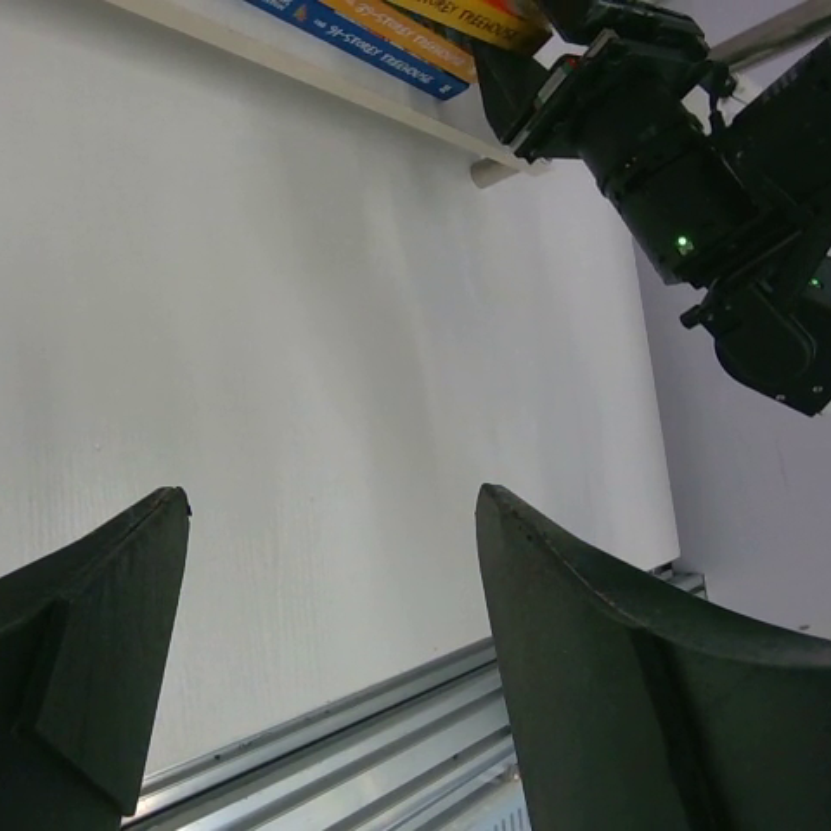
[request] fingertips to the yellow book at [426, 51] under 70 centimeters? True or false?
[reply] true
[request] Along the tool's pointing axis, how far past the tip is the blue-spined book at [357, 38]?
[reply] 34.7 centimeters
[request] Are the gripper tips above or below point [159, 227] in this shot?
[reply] below
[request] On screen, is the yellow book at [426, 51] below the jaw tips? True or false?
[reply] false
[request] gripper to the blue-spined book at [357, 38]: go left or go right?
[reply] right
